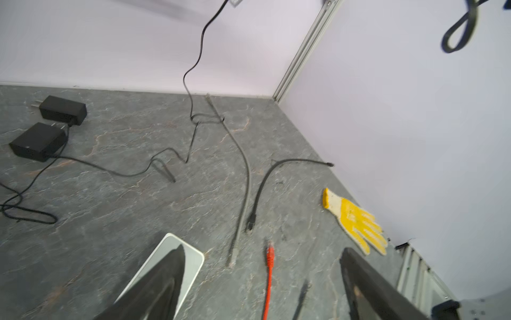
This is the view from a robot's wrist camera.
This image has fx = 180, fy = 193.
Q: If the picture were rotated 270 degrees clockwise, would the red plug at (270, 252) appear above or below the black plug at (59, 109)?
[A] below
[B] above
A: B
Q: If I poke the black plug at (59, 109) on its right side, will it slide toward the centre of the photo?
[A] yes
[B] no
A: B
